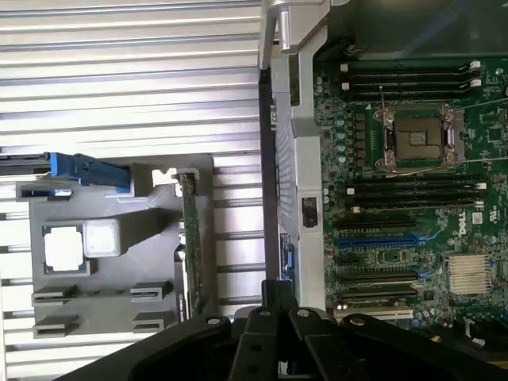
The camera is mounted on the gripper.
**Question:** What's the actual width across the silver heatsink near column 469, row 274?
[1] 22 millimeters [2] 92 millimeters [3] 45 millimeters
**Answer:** 3

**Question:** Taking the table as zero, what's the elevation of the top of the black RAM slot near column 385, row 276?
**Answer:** 22 millimeters

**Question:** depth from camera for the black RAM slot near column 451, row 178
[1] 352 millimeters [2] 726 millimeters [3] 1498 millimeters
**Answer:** 1

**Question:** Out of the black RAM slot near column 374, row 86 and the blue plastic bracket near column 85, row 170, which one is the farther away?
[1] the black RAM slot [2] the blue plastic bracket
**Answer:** 1

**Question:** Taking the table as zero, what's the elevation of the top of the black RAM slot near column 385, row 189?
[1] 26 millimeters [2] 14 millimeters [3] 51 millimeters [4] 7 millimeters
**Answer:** 1

